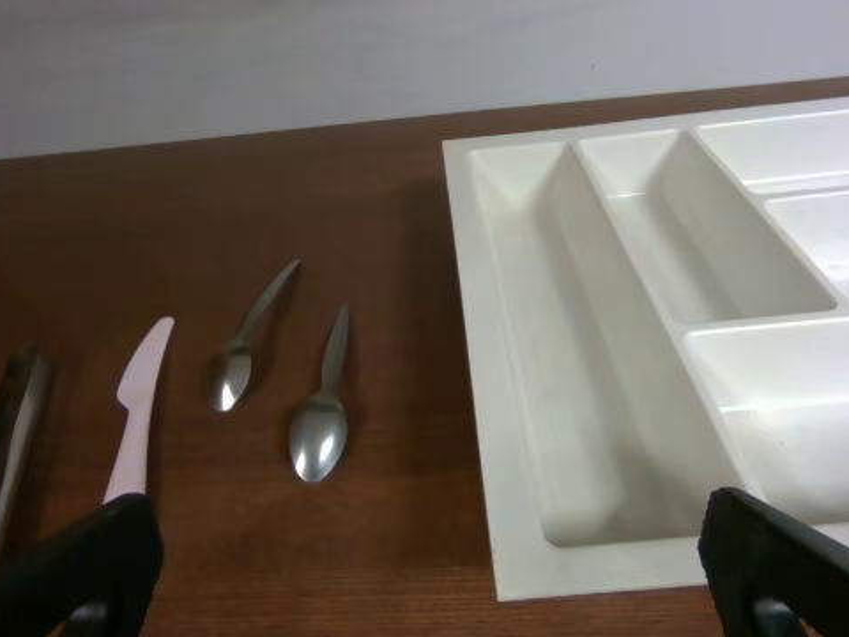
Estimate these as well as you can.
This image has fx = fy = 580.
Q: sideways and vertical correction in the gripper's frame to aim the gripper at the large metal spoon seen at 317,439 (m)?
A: Left by 0.056 metres, then down by 0.100 metres.
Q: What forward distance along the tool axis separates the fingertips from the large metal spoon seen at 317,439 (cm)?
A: 15.0 centimetres.
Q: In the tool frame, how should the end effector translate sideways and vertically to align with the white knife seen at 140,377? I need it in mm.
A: Left by 171 millimetres, then down by 104 millimetres.
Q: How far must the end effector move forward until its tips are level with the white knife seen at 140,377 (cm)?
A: 21.2 centimetres.
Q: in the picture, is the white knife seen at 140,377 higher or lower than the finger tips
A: Higher.
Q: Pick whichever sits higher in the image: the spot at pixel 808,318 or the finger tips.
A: The spot at pixel 808,318.
